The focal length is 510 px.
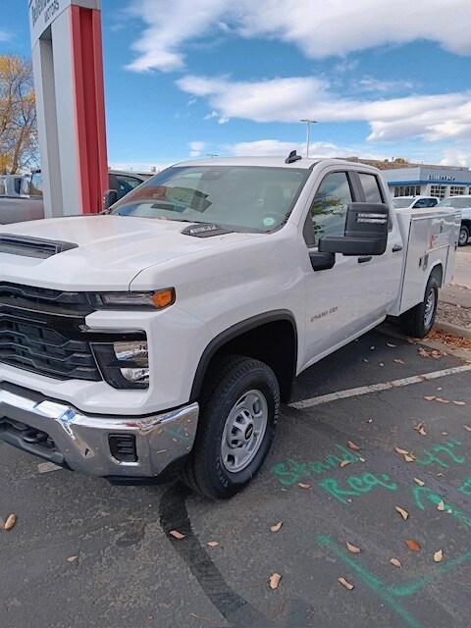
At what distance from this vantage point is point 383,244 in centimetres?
310

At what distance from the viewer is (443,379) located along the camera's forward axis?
5074 millimetres

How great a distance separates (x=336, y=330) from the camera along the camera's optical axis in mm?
3928

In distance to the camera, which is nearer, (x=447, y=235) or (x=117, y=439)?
(x=117, y=439)

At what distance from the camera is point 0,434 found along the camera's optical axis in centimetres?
257

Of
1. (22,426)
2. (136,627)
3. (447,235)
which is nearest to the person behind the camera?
(136,627)

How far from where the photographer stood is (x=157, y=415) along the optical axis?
2287 millimetres

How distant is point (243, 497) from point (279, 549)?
0.46 meters

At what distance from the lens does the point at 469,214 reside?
19.2m

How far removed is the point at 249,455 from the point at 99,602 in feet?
3.87

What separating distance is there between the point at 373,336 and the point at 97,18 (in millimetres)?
6357

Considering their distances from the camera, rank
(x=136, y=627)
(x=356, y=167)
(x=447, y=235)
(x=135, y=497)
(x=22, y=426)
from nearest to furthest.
(x=136, y=627)
(x=22, y=426)
(x=135, y=497)
(x=356, y=167)
(x=447, y=235)

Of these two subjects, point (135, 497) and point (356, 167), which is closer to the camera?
point (135, 497)

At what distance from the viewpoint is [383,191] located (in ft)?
16.1

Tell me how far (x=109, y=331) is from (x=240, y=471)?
4.32ft

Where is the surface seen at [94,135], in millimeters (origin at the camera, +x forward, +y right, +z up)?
(8195, -2284, 2889)

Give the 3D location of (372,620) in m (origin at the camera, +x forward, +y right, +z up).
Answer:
(2.18, 0.59, -1.32)

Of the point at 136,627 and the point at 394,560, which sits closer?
the point at 136,627

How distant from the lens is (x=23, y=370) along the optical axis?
8.25 ft

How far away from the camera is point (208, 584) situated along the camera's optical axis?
7.74ft

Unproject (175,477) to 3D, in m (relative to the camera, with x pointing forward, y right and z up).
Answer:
(2.54, -0.30, -0.82)

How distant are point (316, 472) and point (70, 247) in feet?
6.77

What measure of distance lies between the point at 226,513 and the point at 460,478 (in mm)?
1571
